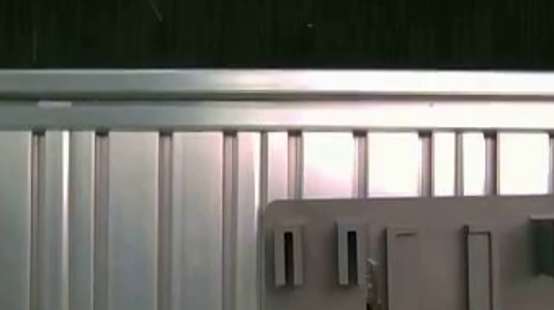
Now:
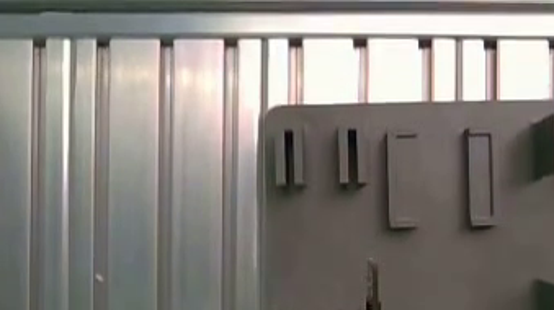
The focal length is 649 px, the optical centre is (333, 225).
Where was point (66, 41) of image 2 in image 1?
[65, 132]
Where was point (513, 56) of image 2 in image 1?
[513, 147]
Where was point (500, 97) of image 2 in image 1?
[500, 190]
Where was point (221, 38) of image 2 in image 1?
[220, 130]
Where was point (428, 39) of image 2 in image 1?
[428, 132]
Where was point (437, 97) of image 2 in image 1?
[436, 190]
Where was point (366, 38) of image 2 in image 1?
[366, 131]
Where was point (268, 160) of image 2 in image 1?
[267, 258]
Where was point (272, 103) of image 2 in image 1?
[271, 197]
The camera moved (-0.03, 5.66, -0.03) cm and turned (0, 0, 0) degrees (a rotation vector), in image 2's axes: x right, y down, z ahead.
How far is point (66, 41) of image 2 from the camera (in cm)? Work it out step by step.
In image 1: (65, 132)
Lens distortion: small
With the camera's turn undone = (65, 132) rotated by (0, 0, 0) degrees = (65, 132)
Parallax in y = 132 - 41 = 91 px
Pixels from centre = 132 - 225 = -93 px
Depth = (focal length × move down - pixels from centre × move ahead) / parallax = (649 × 5.66 - (-93) × (-0.03)) / 91 = (3673.34 - 2.79) / 91 = 3670.55 / 91 = 40.3 cm
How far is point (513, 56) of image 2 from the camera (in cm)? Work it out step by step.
In image 1: (513, 147)
Lens distortion: small
With the camera's turn undone = (513, 147) rotated by (0, 0, 0) degrees = (513, 147)
Parallax in y = 147 - 56 = 91 px
Pixels from centre = 147 - 225 = -78 px
Depth = (focal length × move down - pixels from centre × move ahead) / parallax = (649 × 5.66 - (-78) × (-0.03)) / 91 = (3673.34 - 2.34) / 91 = 3671 / 91 = 40.3 cm
